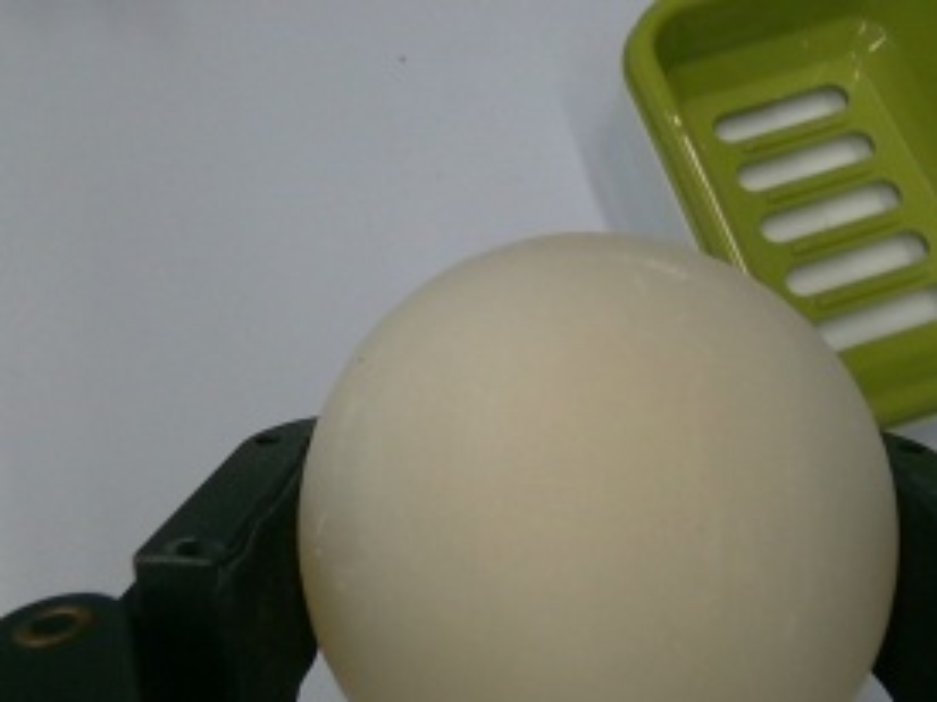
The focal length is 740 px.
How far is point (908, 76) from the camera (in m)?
0.212
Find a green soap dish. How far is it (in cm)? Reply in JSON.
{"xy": [877, 178], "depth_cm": 21.2}
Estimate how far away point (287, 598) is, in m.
0.077
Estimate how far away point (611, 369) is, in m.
0.073
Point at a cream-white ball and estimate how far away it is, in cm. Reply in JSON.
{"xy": [597, 523], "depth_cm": 7.1}
